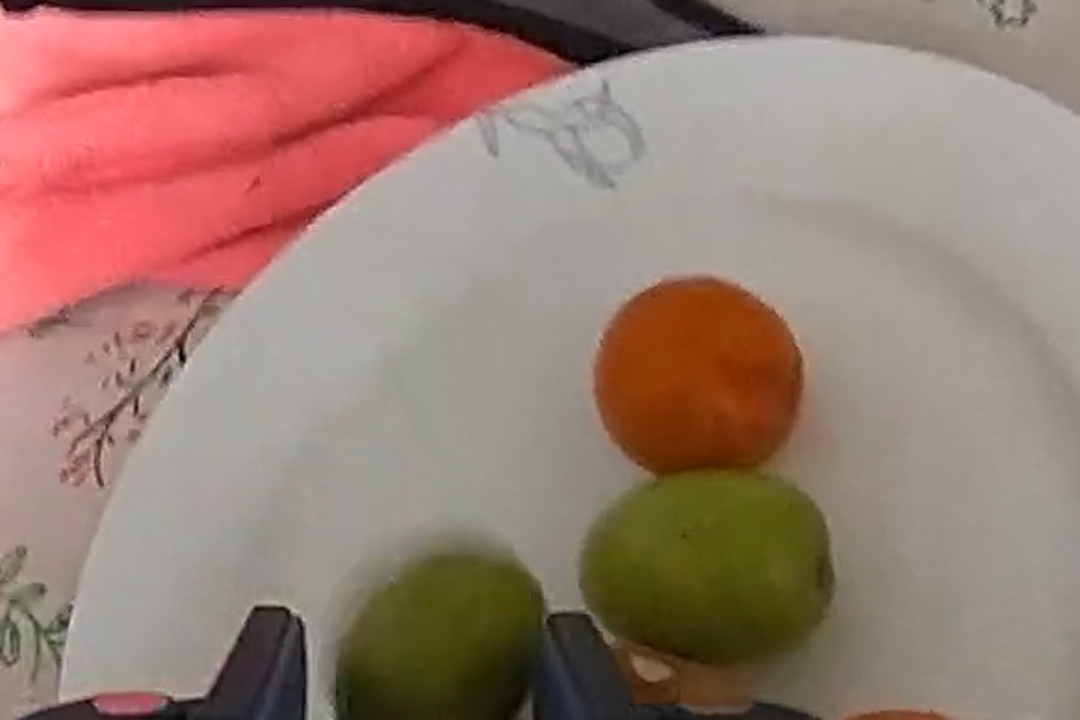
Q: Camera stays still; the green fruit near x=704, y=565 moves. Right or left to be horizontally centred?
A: Left
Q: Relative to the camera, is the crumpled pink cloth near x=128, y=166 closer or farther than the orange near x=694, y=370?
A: Farther
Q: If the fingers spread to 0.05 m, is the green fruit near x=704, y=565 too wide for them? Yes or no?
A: No
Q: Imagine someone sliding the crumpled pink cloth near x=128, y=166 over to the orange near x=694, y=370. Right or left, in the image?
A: Right
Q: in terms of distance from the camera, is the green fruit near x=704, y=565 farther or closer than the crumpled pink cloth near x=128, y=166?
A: Closer
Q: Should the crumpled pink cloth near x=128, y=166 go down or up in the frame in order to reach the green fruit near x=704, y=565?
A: Down
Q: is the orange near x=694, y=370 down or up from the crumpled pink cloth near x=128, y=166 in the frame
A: Down
